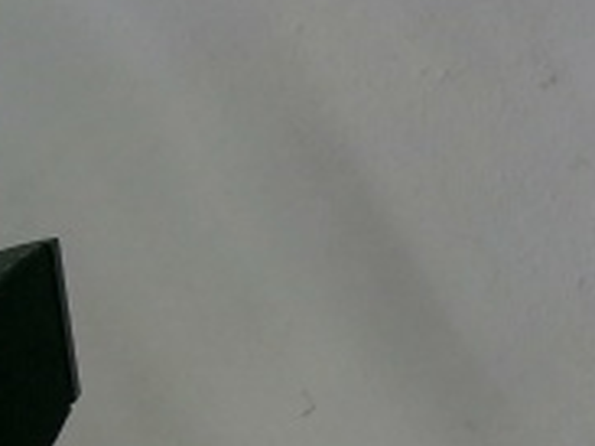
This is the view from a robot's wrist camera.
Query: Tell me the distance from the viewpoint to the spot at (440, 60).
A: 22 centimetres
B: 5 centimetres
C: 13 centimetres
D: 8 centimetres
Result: A
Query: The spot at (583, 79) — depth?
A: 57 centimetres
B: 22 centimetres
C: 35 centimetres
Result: B
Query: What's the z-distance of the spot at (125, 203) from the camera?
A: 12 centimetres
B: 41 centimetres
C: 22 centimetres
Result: C
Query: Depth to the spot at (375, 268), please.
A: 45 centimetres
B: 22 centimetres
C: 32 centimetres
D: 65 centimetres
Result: B
